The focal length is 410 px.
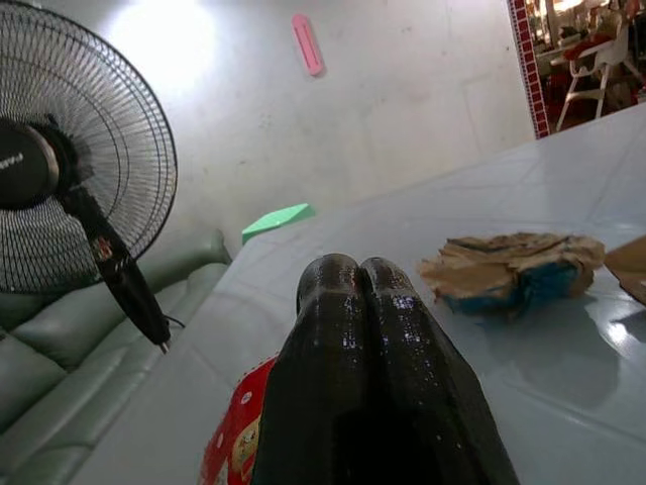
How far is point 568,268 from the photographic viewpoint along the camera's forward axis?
262 mm

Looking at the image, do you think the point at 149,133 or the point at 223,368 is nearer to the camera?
the point at 223,368

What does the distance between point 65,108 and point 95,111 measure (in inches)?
1.61

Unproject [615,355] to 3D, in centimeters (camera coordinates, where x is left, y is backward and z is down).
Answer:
(-16.5, -22.9, 6.4)

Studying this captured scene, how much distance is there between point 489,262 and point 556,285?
0.158 ft

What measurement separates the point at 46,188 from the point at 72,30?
0.223 metres

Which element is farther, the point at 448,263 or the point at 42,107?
the point at 42,107

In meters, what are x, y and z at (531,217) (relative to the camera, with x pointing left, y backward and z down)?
(-0.224, -0.440, -0.026)

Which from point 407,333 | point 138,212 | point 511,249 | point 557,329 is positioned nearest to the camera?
point 407,333

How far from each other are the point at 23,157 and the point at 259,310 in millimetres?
401

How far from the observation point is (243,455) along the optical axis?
16.8 cm

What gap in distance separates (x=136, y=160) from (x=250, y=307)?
0.337m

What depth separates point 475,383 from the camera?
0.065 m

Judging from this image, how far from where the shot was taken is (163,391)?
0.391 m

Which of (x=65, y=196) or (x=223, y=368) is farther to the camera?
(x=65, y=196)

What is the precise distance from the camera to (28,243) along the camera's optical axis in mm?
636

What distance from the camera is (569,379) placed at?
0.225 m

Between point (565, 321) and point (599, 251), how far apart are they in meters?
0.051

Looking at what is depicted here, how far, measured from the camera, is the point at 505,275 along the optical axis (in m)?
0.286

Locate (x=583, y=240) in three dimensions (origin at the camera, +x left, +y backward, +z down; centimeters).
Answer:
(-17.7, -27.7, -0.1)

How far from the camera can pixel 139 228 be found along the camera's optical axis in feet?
2.296

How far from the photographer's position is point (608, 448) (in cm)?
18.2

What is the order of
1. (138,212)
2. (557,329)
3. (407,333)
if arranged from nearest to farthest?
1. (407,333)
2. (557,329)
3. (138,212)
